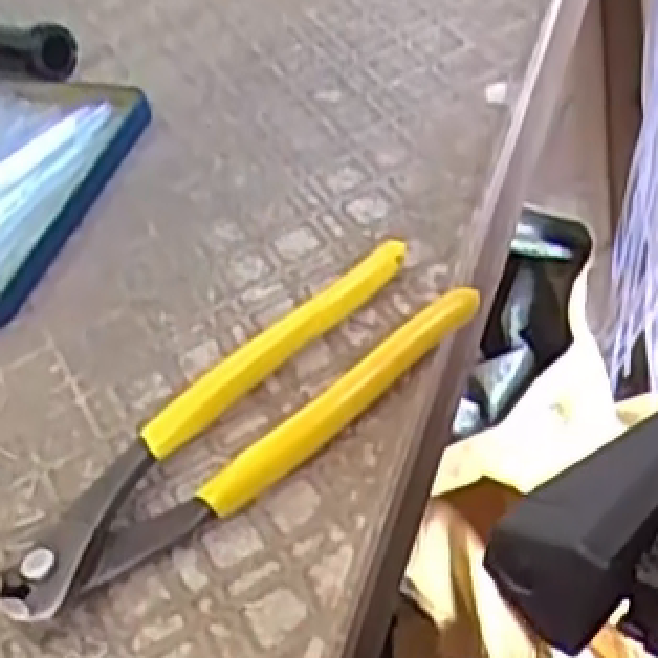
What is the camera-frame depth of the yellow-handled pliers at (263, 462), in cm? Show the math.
Edge pixels: (12, 621), (459, 287)
Actual size parallel to the image plane ≈ 17.4 cm
Apparent size = √((459 - 12)² + (621 - 287)²) = 558 px
Focal length ≈ 1210 px
Distance from the camera = focal length · actual size / apparent size = 1210 · 17.4 / 558 = 37.7 cm
